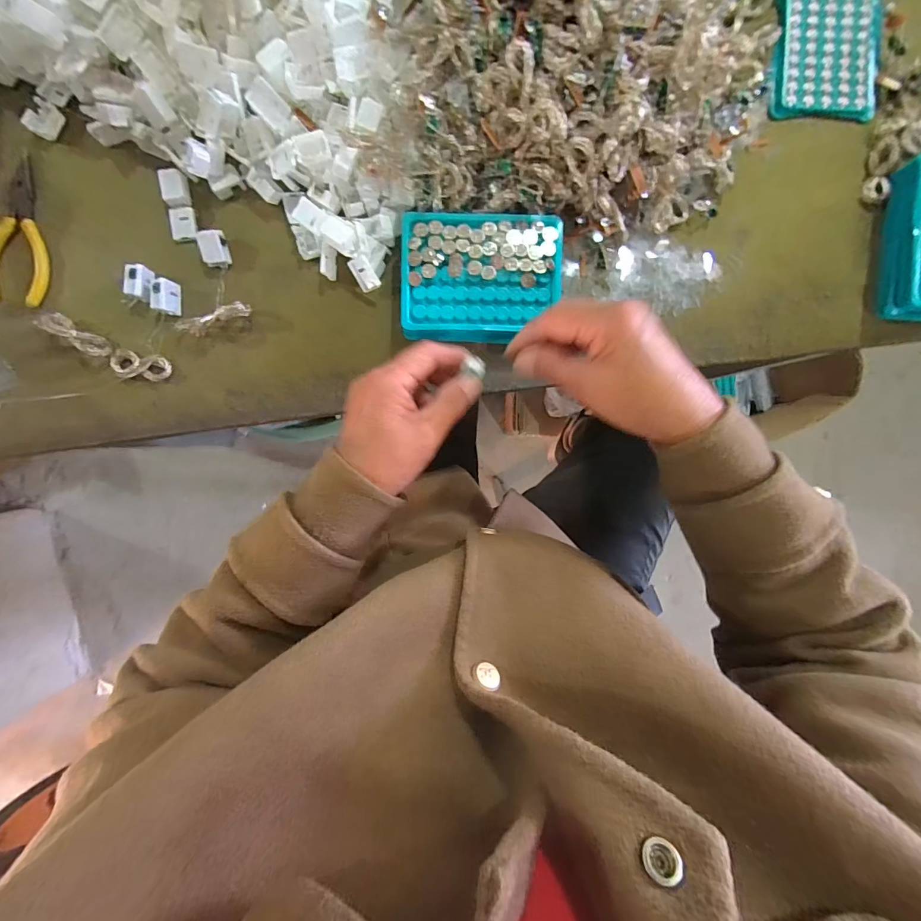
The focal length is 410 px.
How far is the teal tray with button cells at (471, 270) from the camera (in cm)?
34.6
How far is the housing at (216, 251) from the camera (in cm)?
34.7
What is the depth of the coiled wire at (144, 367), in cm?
34.5
